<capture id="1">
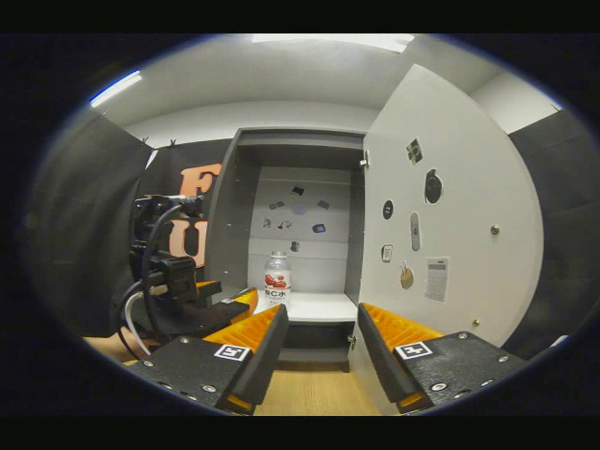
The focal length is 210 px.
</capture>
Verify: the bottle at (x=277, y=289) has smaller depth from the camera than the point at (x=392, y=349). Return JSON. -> {"result": false}
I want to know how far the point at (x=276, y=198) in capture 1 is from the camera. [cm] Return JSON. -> {"result_cm": 46.4}
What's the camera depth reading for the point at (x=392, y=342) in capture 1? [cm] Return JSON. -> {"result_cm": 7.2}
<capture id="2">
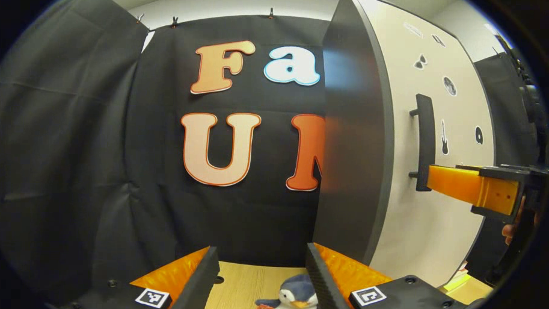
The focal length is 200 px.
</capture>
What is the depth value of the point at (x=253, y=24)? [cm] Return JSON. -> {"result_cm": 78.0}
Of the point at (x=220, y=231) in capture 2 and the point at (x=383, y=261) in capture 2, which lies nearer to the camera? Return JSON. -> {"result": "point at (x=383, y=261) in capture 2"}
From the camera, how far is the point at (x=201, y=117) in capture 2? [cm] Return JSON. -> {"result_cm": 71.0}
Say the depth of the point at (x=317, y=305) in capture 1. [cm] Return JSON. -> {"result_cm": 32.9}
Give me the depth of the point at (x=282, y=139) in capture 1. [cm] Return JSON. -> {"result_cm": 31.2}
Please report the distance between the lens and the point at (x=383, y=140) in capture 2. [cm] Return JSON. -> {"result_cm": 26.1}
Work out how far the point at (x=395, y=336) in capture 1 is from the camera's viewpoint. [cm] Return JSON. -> {"result_cm": 7.7}
